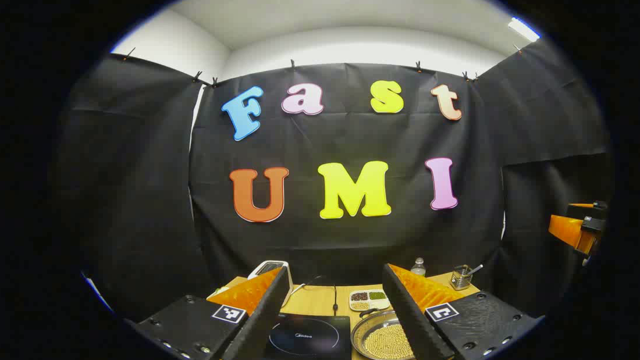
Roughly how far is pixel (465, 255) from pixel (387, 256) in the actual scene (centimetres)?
42.8
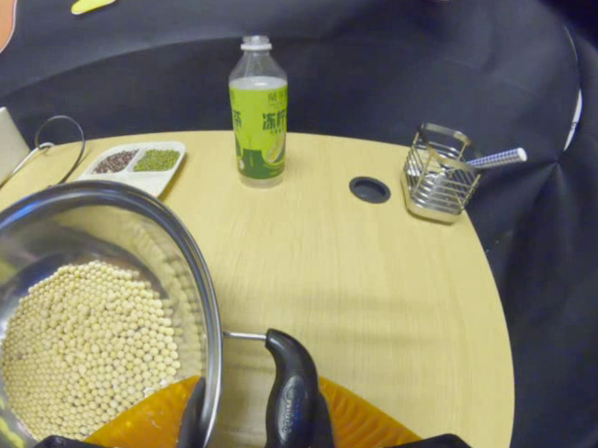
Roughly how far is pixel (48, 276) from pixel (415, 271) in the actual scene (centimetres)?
37.1
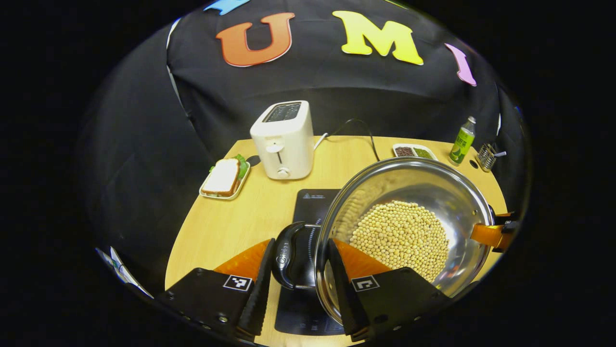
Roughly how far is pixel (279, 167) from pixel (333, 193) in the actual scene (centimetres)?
13.6
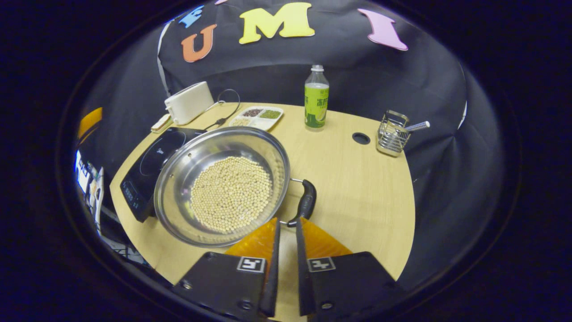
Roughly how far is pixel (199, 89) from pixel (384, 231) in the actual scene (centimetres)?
84.5
